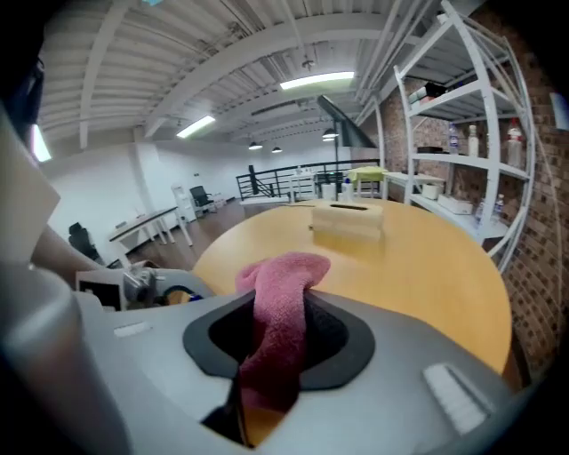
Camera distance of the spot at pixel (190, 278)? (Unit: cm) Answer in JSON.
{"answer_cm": 15.5}
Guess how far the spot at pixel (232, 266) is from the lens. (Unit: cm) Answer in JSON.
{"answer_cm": 37.6}
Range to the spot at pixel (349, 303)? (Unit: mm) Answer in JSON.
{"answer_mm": 72}
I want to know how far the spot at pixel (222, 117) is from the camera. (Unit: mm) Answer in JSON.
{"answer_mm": 2993}
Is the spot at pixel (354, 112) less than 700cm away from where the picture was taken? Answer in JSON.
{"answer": true}
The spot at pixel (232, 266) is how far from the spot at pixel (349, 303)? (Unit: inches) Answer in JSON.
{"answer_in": 14.5}
